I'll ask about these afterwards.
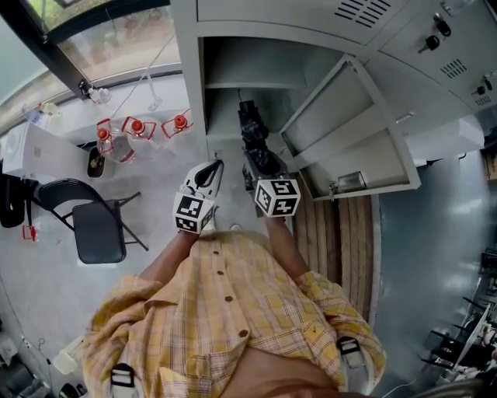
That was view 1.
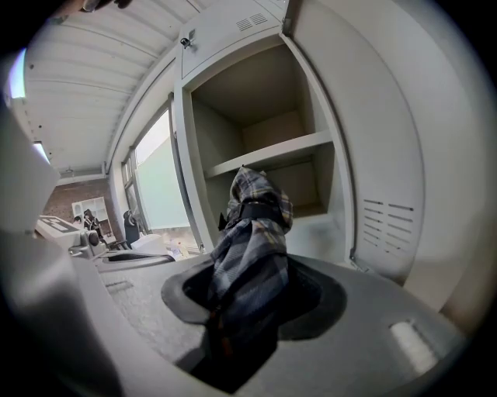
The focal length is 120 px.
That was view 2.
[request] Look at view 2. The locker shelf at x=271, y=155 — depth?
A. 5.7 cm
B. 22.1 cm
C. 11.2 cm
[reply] B
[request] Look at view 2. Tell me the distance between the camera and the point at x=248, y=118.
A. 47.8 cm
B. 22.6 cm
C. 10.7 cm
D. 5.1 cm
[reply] A
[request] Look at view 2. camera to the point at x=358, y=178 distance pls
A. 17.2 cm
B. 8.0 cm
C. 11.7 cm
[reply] C
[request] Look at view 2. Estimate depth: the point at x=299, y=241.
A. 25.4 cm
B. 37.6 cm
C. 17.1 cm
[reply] A
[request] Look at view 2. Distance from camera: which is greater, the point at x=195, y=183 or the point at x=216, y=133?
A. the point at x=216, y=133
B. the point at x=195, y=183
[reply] A
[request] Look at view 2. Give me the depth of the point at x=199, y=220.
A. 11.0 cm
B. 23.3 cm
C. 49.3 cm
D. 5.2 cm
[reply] B
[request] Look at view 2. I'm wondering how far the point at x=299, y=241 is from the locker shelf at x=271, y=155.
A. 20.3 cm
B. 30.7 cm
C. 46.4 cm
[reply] A
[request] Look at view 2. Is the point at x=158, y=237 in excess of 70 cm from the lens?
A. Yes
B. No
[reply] A
